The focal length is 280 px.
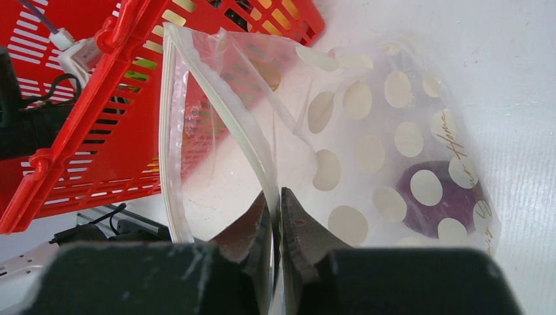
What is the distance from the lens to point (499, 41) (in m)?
0.26

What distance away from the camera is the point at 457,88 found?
277 mm

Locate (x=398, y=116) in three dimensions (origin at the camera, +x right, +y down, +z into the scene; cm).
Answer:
(13.4, -4.2, 29.3)

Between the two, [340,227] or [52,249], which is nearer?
[340,227]

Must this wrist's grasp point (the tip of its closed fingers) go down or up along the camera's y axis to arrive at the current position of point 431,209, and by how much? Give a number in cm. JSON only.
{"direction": "down", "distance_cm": 3.3}

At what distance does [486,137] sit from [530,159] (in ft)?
0.12

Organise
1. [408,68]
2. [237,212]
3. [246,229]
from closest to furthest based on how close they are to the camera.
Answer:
[246,229], [408,68], [237,212]

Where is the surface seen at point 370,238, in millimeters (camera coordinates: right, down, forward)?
(99, 82, 279)

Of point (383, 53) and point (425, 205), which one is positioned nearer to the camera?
point (425, 205)

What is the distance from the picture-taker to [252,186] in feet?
1.40

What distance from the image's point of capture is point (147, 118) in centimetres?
28.9

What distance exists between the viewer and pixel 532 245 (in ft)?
0.79

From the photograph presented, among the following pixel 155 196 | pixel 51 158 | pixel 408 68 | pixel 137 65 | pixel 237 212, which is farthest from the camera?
pixel 155 196

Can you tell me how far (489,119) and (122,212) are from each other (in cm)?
64.5

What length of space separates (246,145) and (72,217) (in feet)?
2.55

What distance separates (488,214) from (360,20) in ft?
0.82

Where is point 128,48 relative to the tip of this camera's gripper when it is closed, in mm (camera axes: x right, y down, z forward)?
(-100, -96, 55)

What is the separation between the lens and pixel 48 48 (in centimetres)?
43.4

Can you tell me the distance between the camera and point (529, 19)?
25.3cm

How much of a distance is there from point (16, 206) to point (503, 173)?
1.529ft

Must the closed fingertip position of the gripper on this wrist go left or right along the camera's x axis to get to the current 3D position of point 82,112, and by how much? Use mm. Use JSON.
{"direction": "left", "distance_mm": 153}

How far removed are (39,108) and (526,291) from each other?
521 millimetres

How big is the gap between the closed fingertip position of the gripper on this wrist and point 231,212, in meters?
0.31

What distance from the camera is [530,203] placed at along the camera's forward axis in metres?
0.24

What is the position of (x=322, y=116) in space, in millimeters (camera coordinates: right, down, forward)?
(58, -45, 317)

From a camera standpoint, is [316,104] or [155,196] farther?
[155,196]

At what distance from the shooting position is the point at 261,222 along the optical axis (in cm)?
9.8
